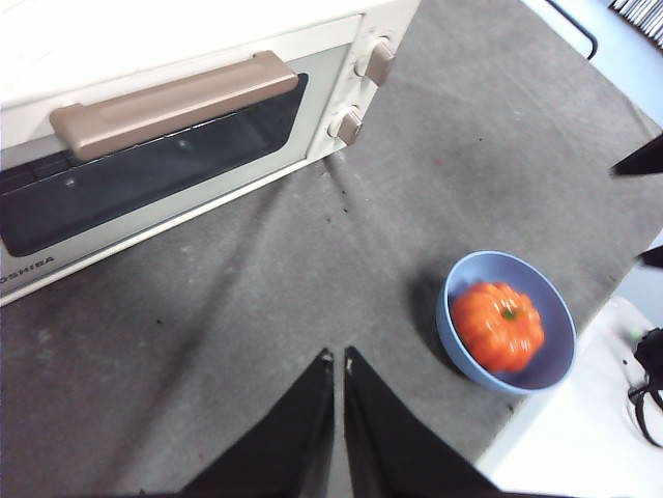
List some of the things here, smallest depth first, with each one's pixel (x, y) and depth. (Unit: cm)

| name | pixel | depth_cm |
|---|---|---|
| white toaster oven | [122, 122] | 23.5 |
| orange pumpkin | [500, 327] | 43.6 |
| blue bowl | [554, 360] | 44.3 |

